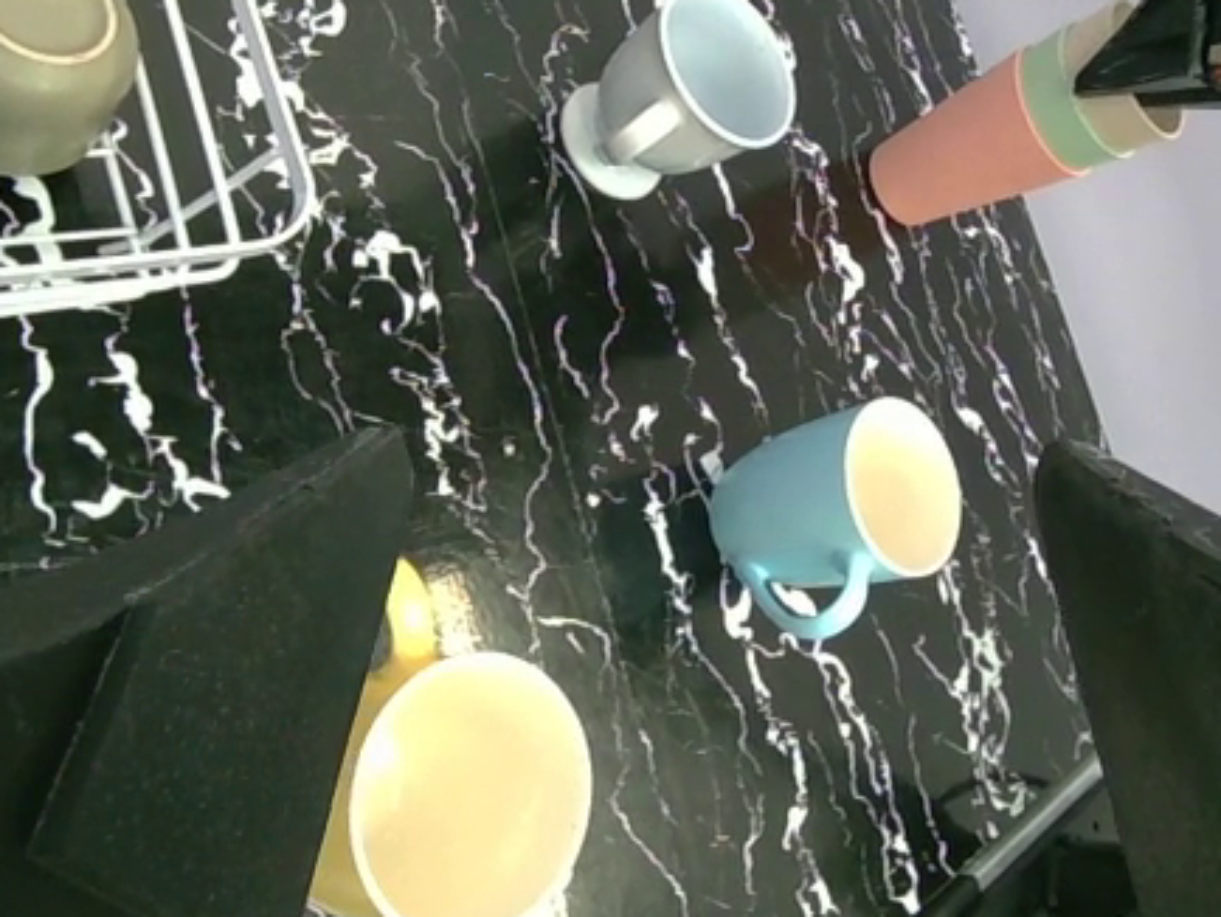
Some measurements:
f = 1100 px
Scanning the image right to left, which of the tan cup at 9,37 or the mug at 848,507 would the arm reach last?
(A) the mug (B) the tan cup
B
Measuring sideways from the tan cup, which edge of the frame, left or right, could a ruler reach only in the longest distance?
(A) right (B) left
A
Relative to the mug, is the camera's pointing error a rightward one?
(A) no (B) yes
A
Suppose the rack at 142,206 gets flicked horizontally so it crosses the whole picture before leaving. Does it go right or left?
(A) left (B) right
B
